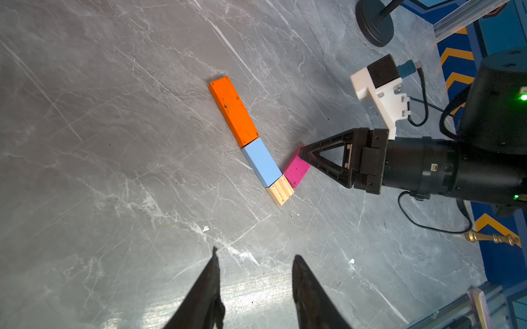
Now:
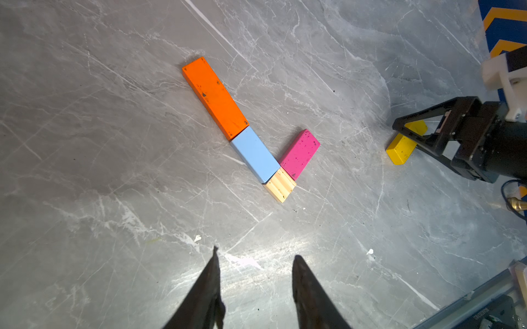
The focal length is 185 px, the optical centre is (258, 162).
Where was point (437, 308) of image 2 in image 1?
[407, 321]
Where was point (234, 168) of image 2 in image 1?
[243, 171]
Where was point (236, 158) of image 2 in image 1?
[245, 162]
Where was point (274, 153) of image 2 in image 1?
[277, 163]
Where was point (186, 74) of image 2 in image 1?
[212, 88]
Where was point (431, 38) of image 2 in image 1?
[406, 88]
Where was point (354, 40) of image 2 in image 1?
[346, 81]
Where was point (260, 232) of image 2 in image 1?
[260, 230]
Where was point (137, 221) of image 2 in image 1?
[156, 206]
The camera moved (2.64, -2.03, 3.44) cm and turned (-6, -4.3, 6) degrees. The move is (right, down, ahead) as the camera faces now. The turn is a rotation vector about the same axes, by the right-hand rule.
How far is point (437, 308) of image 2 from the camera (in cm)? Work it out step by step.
Match in image 1: (407, 321)
Lens distortion: small, but non-square pixels can throw off triangulation
Depth ≈ 30.5 cm
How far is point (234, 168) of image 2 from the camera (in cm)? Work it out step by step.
Match in image 1: (243, 171)
Lens distortion: small
Corrected for the turn = (243, 171) rotated by (6, 4.3, -6) degrees = (257, 152)
Shift in x = 257 - 234 = 23 px
Pixels from centre = 257 - 258 = -1 px
Depth = (focal length * move right - pixels from centre * move ahead) / shift = (185 * 2.64 - (-1) * 3.44) / 23 = (488.4 - (-3.44)) / 23 = 491.84 / 23 = 21.4 cm
